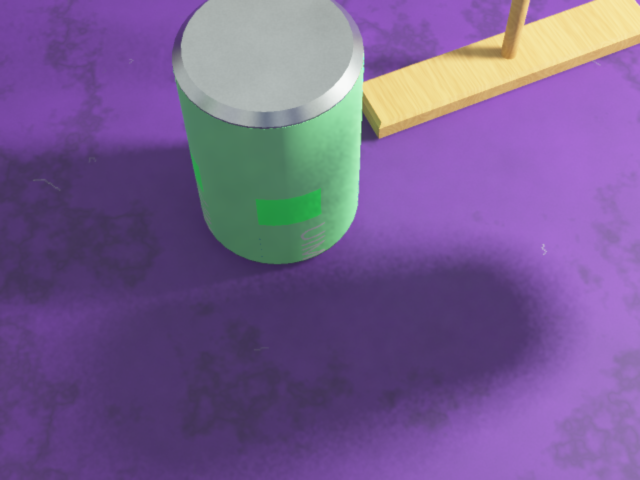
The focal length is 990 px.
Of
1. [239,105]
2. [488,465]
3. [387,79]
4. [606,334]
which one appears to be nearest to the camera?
[239,105]

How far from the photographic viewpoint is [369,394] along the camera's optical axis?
42.1cm

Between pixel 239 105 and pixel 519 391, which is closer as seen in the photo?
pixel 239 105

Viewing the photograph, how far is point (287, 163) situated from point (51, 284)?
138 mm

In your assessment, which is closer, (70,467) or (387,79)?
(70,467)

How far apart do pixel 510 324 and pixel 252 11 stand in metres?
0.176

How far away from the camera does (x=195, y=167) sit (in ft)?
1.381

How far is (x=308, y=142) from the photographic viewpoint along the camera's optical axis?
0.376m

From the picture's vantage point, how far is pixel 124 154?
1.599ft

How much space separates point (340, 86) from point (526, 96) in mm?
167

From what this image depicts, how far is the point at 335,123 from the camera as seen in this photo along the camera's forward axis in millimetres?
377

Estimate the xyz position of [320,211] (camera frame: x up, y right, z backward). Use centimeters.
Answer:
(1.2, 0.0, -42.1)

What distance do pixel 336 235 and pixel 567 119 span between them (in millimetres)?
138

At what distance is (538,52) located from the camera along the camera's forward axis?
50.3cm

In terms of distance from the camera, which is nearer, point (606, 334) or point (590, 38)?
point (606, 334)

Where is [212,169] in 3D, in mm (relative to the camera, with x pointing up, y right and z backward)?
(29, -43, -400)

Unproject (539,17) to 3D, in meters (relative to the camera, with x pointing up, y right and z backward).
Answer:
(0.120, 0.118, -0.531)

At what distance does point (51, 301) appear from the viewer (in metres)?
0.446

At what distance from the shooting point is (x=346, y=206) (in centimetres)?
43.9

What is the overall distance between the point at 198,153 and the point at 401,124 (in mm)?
125

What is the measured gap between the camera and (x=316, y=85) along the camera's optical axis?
0.367m

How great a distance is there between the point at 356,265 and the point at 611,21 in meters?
0.193

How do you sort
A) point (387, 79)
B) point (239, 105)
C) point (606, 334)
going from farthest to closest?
point (387, 79) → point (606, 334) → point (239, 105)
